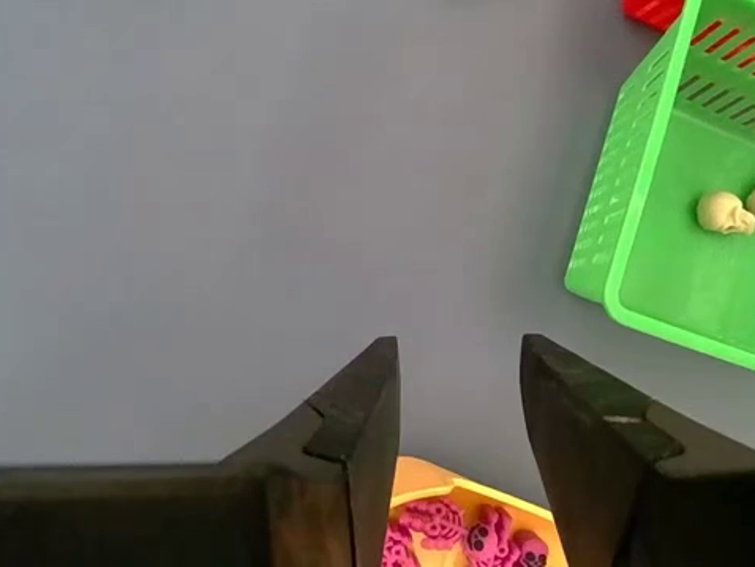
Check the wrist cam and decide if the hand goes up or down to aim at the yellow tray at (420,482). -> down
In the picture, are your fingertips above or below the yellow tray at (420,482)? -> above
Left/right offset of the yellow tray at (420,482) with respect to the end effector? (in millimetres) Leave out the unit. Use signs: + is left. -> +7
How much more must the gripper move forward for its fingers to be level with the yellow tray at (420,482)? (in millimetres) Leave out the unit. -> 28
